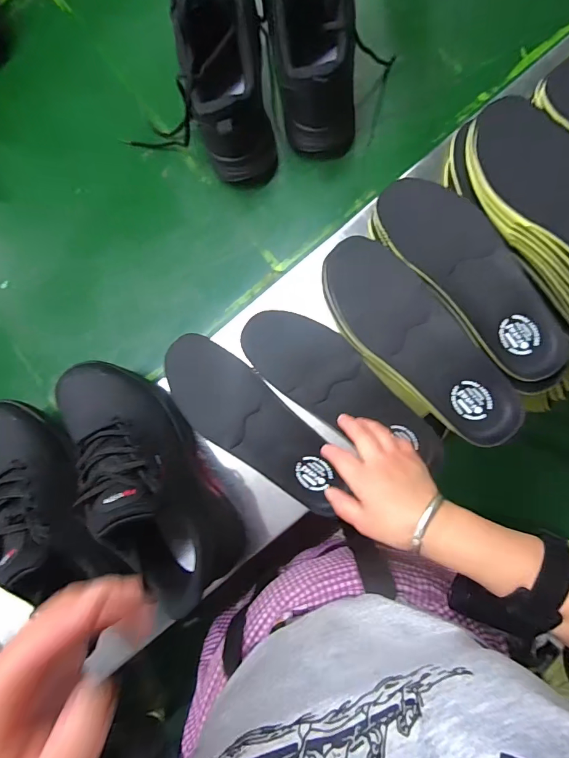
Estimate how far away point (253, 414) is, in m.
0.459
